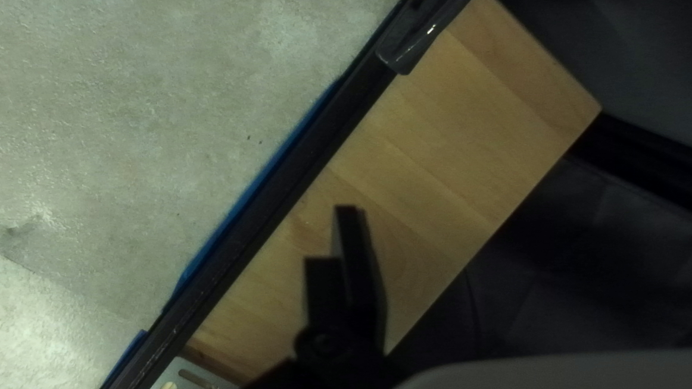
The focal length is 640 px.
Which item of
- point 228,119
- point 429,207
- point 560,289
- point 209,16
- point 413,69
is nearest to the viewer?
point 209,16

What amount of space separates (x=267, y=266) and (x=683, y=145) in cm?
27.8

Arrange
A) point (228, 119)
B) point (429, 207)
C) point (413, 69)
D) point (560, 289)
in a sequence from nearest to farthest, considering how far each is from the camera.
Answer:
point (228, 119)
point (413, 69)
point (429, 207)
point (560, 289)

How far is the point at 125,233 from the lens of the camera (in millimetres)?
362

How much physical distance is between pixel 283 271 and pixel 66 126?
159mm

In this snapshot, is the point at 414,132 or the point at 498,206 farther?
the point at 498,206

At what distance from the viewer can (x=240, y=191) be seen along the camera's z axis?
37.4 cm

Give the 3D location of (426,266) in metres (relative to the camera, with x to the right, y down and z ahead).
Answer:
(0.053, 0.049, 0.434)

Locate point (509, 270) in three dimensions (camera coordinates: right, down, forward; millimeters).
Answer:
(349, 165, 1413)

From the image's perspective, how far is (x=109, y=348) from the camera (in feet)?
1.262

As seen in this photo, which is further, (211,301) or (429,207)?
(429,207)

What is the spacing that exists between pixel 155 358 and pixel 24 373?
8.4 cm

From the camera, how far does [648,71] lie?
1.206 feet

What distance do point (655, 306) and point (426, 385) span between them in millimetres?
1320

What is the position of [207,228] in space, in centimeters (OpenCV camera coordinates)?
(-8.4, 2.1, 37.6)

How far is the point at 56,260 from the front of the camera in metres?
0.355

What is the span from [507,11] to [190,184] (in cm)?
21.3

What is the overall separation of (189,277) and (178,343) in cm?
4.0

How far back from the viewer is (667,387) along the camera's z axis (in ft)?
0.265

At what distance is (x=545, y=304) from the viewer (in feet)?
4.423

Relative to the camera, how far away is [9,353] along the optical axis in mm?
367

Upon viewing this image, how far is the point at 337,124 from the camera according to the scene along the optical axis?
1.184 feet
